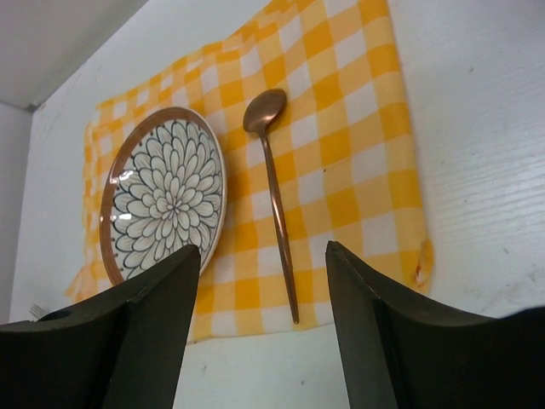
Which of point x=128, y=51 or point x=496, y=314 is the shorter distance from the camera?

point x=496, y=314

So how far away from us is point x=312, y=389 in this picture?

24.7 cm

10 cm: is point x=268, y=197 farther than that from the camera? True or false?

true

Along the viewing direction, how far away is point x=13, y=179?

73.6 cm

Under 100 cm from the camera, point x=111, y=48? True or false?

true

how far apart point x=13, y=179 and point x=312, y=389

80.3 cm

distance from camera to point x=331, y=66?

27.1 cm

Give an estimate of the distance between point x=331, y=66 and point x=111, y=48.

45.3 cm

